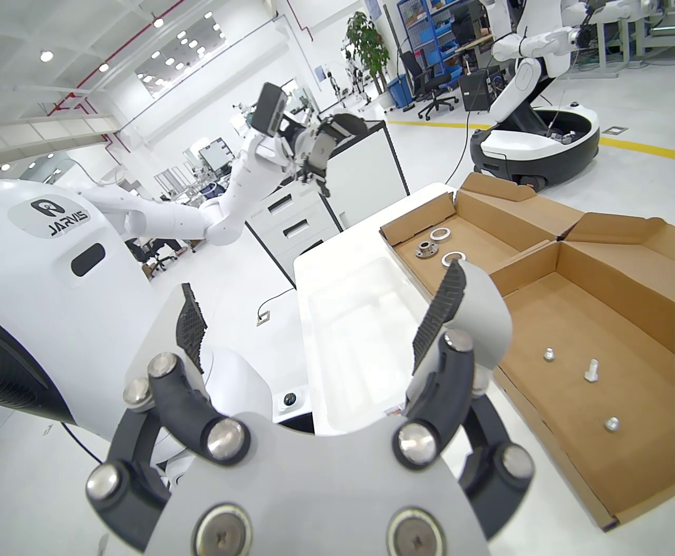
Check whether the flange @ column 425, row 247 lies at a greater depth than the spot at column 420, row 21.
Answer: no
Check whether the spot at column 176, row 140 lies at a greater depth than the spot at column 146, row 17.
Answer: yes
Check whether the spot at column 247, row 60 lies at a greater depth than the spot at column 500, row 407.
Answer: yes
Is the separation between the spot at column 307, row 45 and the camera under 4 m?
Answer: no
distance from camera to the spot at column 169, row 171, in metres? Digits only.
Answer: 5.66
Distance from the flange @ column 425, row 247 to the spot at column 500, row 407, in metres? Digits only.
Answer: 0.38
